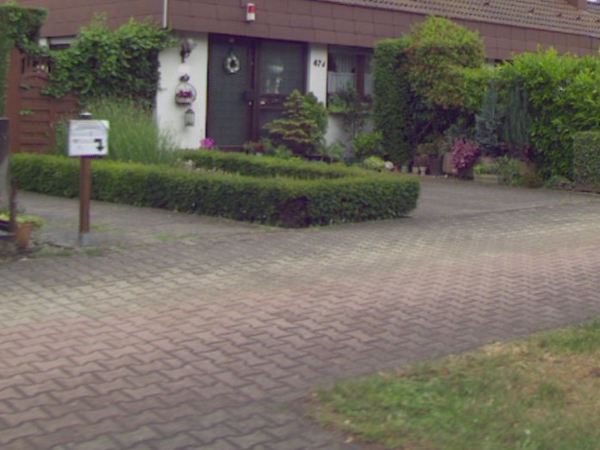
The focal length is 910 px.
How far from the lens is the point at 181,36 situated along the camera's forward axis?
587 inches

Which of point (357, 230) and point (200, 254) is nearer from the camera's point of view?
point (200, 254)

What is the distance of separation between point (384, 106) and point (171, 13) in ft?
15.1

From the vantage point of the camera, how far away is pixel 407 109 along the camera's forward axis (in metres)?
16.7

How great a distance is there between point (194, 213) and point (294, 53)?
7.51 metres

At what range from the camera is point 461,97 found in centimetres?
1530

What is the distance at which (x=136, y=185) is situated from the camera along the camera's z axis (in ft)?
36.1

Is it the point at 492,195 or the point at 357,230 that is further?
the point at 492,195

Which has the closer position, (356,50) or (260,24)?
(260,24)

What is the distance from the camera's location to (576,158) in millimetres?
14152

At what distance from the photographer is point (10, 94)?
13.1 meters

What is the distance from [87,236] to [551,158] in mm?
9180

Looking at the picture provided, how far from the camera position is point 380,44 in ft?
55.6

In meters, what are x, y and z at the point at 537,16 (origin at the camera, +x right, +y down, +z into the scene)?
(5.73, -4.83, 21.70)

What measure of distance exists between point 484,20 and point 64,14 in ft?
28.9

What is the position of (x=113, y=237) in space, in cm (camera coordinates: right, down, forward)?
(-170, 10, 844)

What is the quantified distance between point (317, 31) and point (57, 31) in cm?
505

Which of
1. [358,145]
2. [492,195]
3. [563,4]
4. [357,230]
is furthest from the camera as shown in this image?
[563,4]

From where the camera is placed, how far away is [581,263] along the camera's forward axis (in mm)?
7939

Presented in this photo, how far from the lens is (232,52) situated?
15796 mm

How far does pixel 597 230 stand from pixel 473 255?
7.68 feet

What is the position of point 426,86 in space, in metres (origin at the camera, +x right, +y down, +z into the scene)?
(2.24, -2.36, 16.06)

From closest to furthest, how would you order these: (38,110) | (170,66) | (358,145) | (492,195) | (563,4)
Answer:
(492,195) → (38,110) → (170,66) → (358,145) → (563,4)
